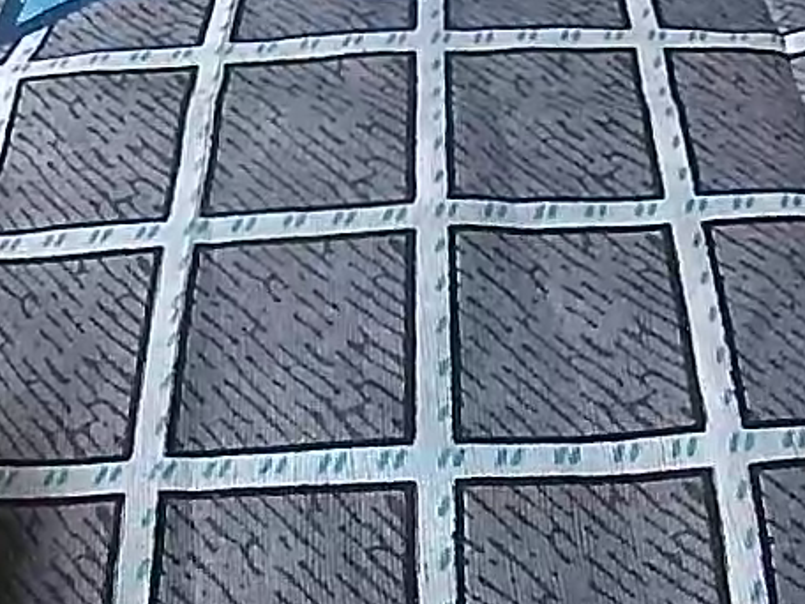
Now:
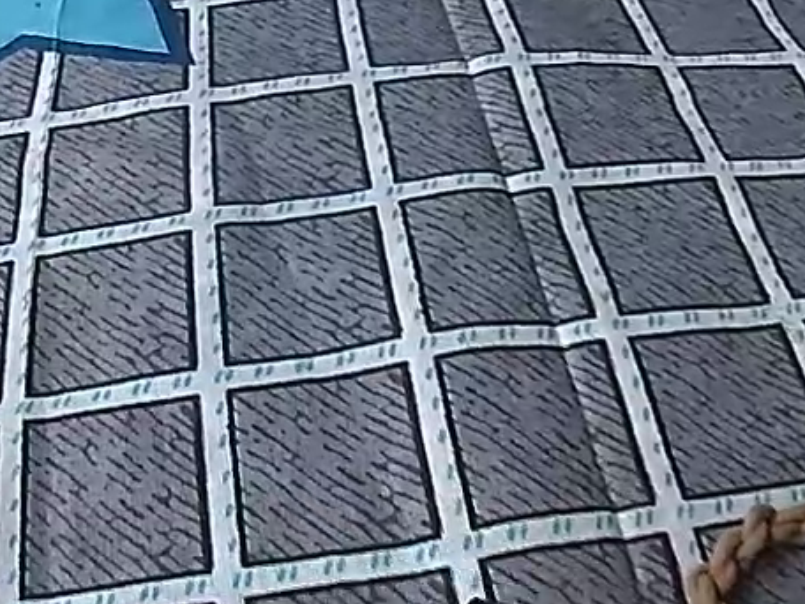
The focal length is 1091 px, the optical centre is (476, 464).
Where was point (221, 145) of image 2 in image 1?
[459, 111]
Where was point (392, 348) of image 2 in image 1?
[692, 445]
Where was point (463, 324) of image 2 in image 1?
[789, 419]
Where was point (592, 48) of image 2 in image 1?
out of view
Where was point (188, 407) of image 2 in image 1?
[397, 499]
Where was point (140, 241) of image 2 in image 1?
[342, 237]
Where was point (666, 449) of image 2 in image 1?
out of view
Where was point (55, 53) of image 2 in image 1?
out of view
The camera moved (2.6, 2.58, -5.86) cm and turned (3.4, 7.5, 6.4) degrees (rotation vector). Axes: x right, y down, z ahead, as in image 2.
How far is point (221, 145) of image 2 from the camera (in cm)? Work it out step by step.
Same point in image 1: (459, 111)
Lens distortion: too large to triangulate
Depth by eye ~ 23.7 cm
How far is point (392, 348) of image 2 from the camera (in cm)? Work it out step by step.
Same point in image 1: (692, 445)
Lens distortion: small
With the camera's turn undone = (692, 445) rotated by (-3.4, -7.5, -6.4) degrees = (547, 494)
Shift in x = 547 - 392 = 155 px
Pixels from centre = 547 - 476 = 71 px
Depth = (focal length * move right - pixels from centre * move ahead) / shift = (1091 * 2.6 - 71 * (-5.86)) / 155 = (2836.6 - (-416.06)) / 155 = 3252.66 / 155 = 21.0 cm
